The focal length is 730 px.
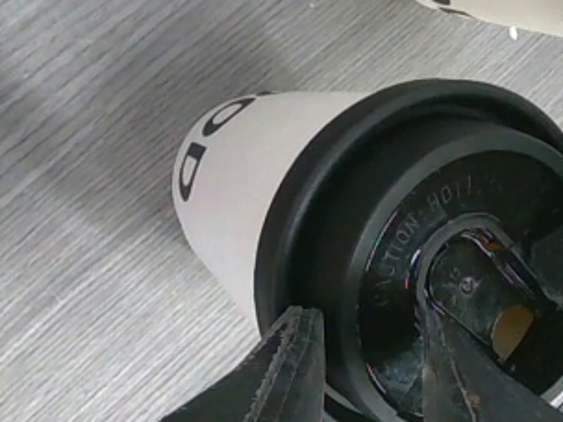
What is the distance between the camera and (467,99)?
0.162 m

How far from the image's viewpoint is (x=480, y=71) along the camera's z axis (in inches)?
11.70

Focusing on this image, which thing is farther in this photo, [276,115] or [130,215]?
[130,215]

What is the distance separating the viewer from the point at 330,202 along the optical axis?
0.150 m

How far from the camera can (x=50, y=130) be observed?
0.231 meters

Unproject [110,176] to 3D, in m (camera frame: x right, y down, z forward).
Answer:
(-0.053, -0.011, 0.242)

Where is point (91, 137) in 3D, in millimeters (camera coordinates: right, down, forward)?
(-58, -23, 236)

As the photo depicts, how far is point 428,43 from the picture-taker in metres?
0.283

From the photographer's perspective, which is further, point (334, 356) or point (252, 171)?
point (252, 171)

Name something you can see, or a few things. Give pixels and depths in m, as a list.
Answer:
- black sip lid (421,248): 0.151 m
- cream-white paper cup (221,174): 0.195 m

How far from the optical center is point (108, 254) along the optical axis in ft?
0.811

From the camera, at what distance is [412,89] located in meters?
0.158

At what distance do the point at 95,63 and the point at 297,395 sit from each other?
0.157 m

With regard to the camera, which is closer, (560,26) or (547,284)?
(547,284)

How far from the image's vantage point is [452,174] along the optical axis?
0.150 m

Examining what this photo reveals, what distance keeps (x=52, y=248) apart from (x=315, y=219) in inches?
4.66

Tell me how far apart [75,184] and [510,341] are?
0.143m

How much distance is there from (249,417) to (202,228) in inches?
4.55
